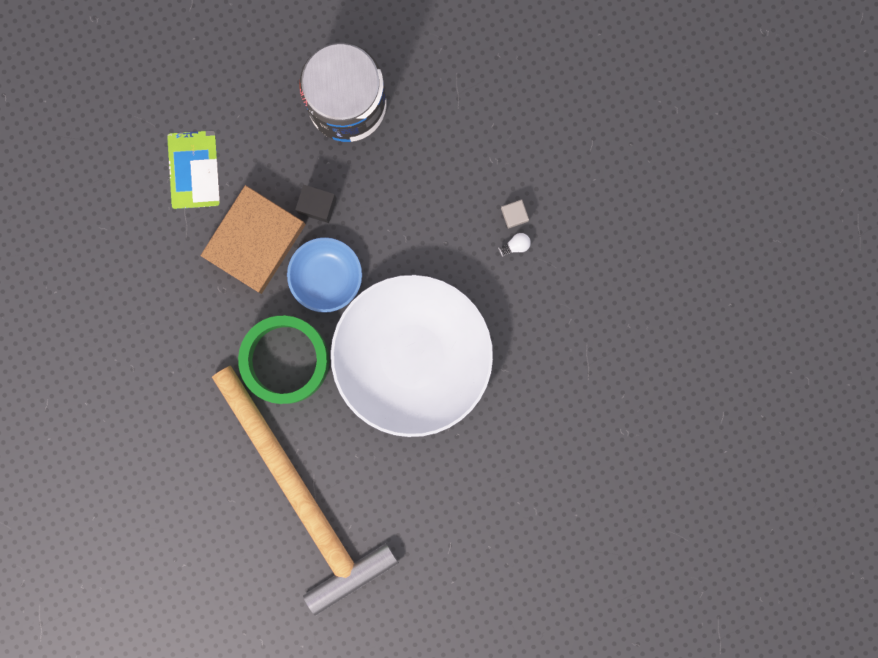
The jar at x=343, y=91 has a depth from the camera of 1.95 meters.
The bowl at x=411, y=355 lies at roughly 2.08 meters from the camera.
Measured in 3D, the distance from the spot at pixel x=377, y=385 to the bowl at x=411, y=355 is 0.05 meters.
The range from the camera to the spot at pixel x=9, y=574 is 2.08 meters.
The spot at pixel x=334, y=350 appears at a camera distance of 2.04 meters.
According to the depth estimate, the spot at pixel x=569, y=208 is 2.10 meters from the camera.
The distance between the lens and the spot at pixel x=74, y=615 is 2.08 meters.
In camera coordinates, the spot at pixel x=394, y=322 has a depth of 2.09 meters.
